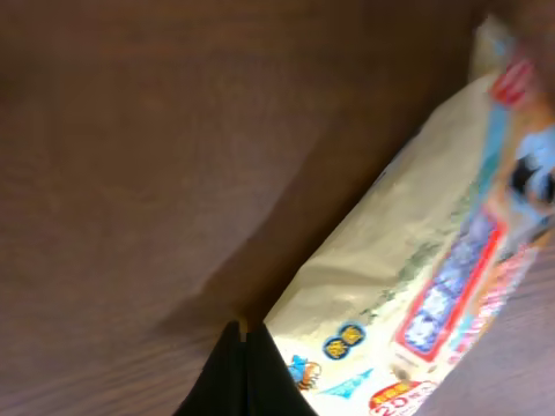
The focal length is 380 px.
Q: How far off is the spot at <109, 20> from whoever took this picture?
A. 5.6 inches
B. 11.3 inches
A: A
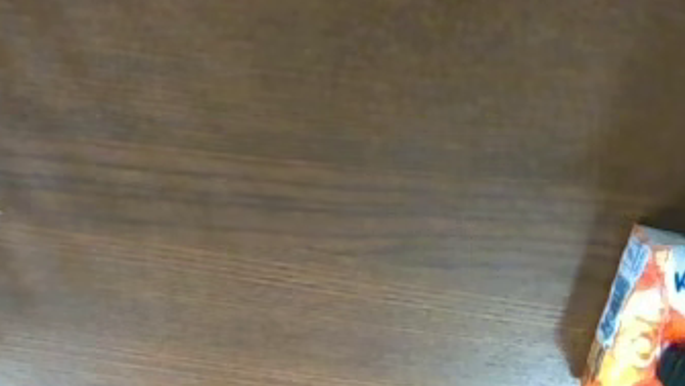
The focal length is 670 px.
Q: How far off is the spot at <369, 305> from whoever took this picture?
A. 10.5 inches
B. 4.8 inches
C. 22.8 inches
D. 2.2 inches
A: A
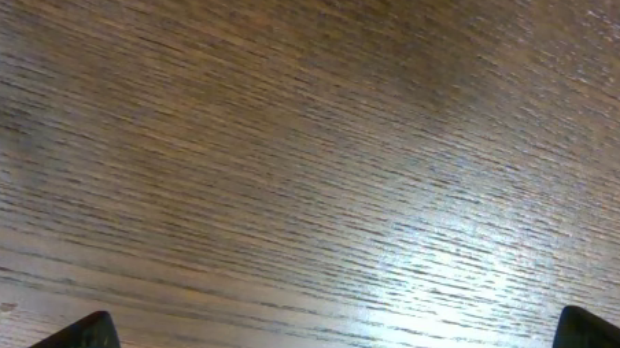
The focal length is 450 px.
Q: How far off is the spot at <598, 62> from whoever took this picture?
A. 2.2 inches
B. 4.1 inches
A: B
